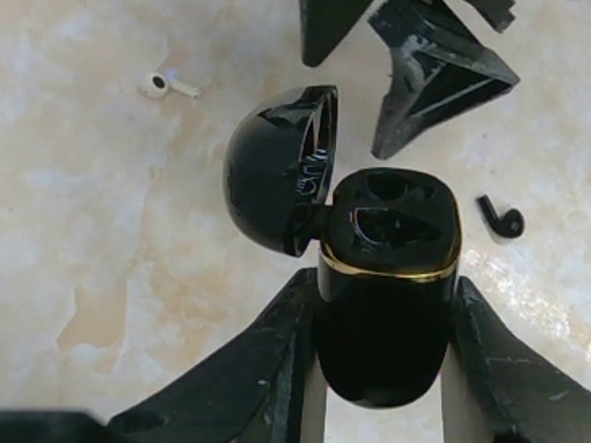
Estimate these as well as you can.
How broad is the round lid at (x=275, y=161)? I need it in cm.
1.8 centimeters
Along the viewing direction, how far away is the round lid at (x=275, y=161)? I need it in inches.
4.4 inches
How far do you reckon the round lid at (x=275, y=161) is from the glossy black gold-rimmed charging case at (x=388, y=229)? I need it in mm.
22 millimeters
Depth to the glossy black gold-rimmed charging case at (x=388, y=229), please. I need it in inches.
4.2 inches
